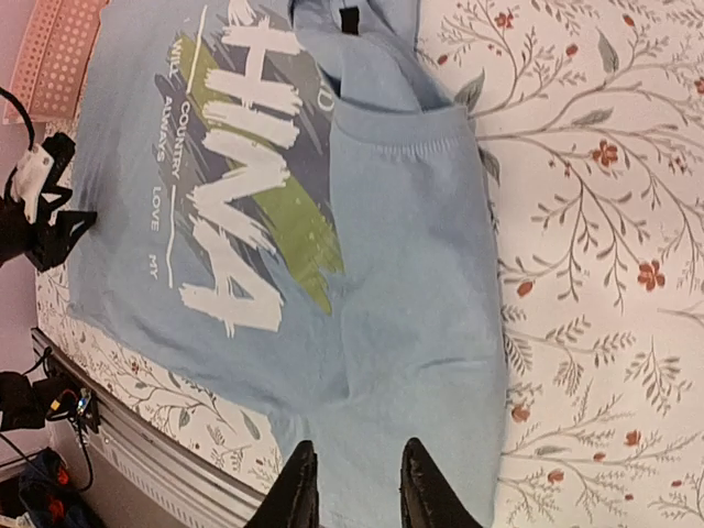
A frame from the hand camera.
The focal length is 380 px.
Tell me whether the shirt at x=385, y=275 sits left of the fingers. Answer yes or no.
no
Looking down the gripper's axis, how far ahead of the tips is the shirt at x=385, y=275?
It's 5.4 in.
